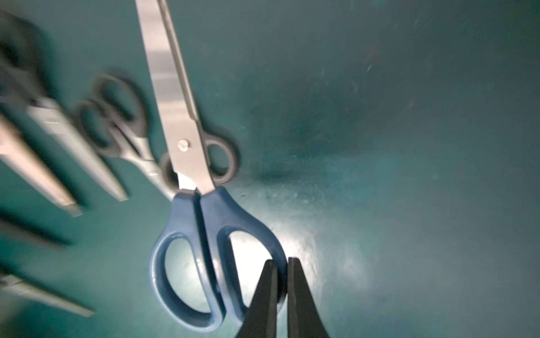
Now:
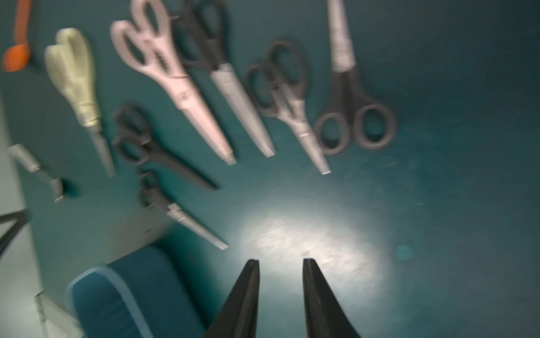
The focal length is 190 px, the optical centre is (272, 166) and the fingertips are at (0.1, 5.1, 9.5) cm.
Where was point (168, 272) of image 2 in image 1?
out of view
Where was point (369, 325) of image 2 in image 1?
out of view
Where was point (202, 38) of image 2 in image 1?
[4, 68]
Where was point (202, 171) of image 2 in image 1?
[42, 228]
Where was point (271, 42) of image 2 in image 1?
[98, 76]
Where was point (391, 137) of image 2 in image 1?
[233, 170]
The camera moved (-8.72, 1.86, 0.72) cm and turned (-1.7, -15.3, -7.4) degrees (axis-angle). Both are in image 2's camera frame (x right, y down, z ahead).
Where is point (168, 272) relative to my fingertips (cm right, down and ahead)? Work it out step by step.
Same point in image 1: out of view, so can't triangulate
Depth ≈ 25.8 cm
Right of the camera ≈ -14.2 cm
Down from the camera ≈ 13.5 cm
Offset = (right, down, depth) - fingertips = (-14.2, 13.5, 25.8) - (0.1, 5.1, 9.5) = (-14.3, 8.4, 16.3) cm
Between the fingers? no
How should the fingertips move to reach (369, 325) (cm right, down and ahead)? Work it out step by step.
Same point in image 1: out of view, so can't triangulate
Depth ≈ 19.0 cm
Right of the camera ≈ 9.7 cm
Down from the camera ≈ 14.9 cm
Offset = (right, down, depth) - fingertips = (9.7, 14.9, 19.0) - (0.1, 5.1, 9.5) = (9.6, 9.8, 9.5) cm
Between the fingers? no
